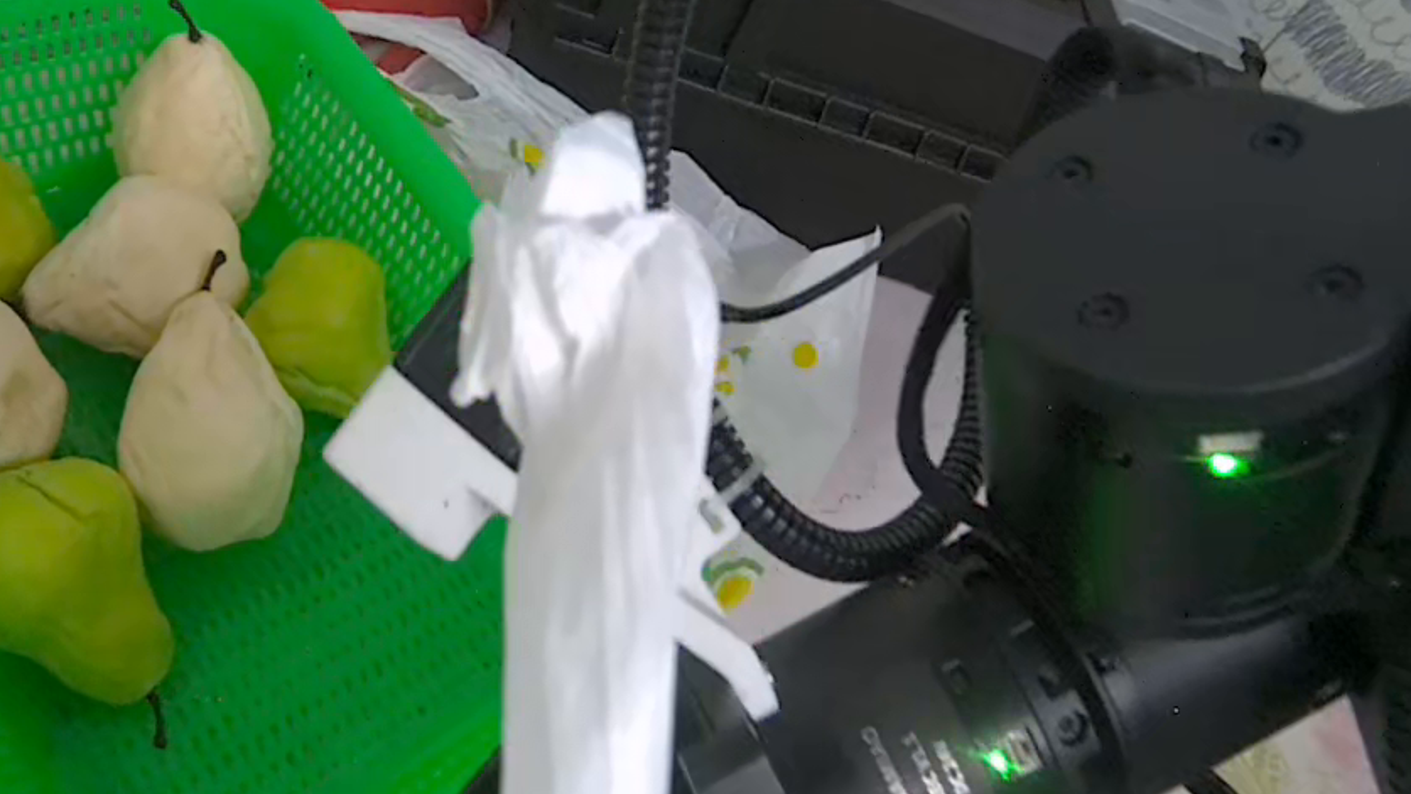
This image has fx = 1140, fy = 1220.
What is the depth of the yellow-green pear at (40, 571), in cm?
37.2
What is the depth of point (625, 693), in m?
0.084
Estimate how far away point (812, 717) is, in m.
0.200
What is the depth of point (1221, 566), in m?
0.158
